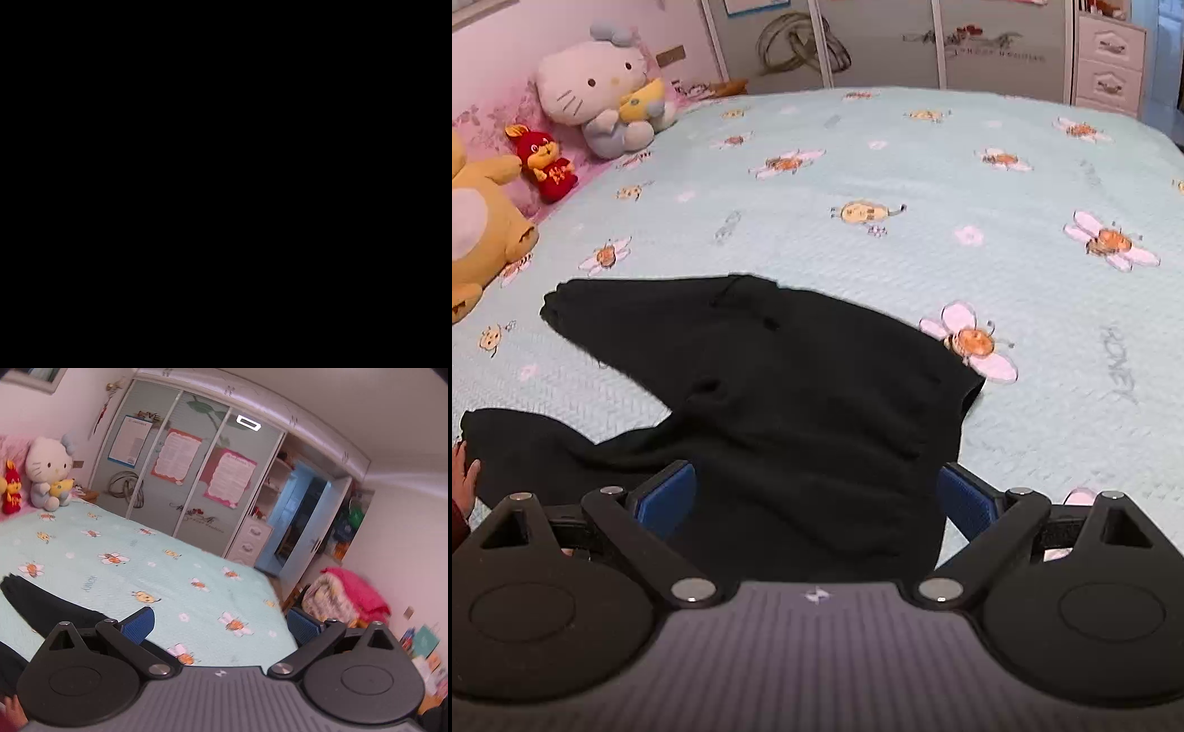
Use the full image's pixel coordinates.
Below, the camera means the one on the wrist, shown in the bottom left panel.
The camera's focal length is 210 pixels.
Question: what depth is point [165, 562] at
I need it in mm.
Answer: approximately 1274 mm

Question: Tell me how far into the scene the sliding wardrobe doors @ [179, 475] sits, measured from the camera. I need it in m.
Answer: approximately 2.303 m

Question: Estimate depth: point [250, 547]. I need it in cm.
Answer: approximately 262.6 cm

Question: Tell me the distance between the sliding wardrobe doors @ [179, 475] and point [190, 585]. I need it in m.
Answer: approximately 1.639 m

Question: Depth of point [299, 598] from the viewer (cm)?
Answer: approximately 184.8 cm

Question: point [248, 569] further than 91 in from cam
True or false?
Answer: false

